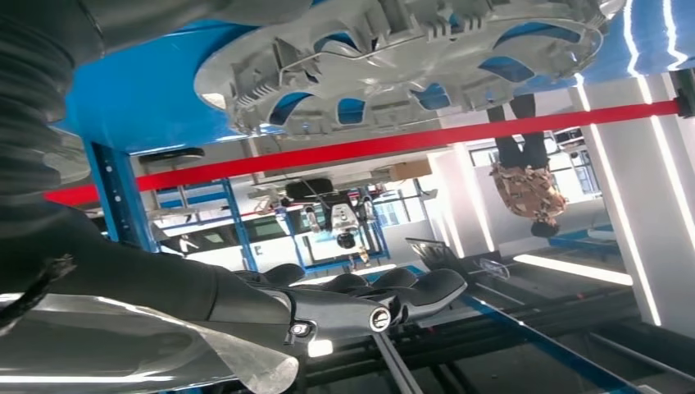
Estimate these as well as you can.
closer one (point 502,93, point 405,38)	point 405,38
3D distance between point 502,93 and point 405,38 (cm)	33.4
